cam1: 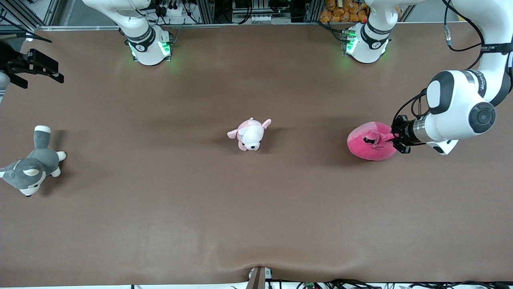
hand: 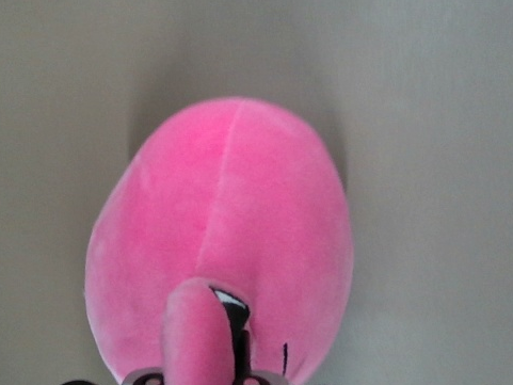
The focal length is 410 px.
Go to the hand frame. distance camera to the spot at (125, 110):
28 cm.
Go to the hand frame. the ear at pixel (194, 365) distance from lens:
11 cm.
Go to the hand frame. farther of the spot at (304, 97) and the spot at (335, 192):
The spot at (304, 97).
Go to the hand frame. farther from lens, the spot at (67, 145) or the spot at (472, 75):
The spot at (67, 145).
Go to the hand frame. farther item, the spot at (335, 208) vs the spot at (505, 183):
The spot at (505, 183).
